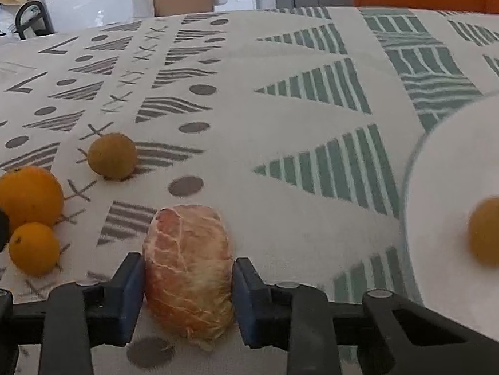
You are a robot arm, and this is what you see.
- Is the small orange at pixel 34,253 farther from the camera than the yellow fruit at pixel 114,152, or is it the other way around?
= yellow fruit
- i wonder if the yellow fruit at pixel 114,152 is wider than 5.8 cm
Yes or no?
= No
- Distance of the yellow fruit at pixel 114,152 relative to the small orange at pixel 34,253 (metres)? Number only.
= 0.073
